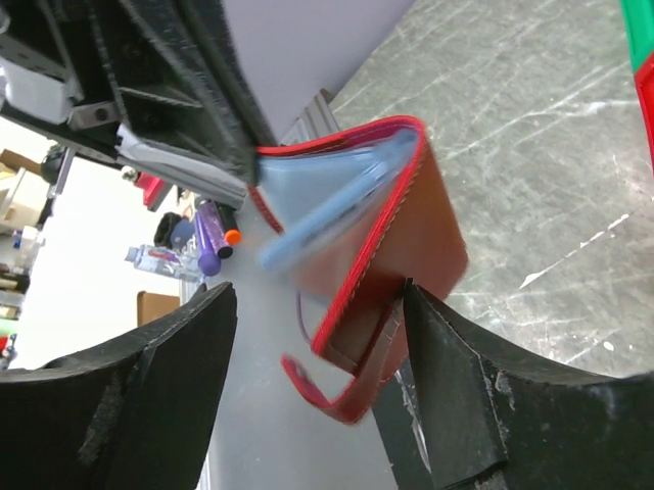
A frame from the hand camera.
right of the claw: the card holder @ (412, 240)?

Yes

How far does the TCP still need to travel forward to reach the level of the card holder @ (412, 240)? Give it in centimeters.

0.9 centimeters

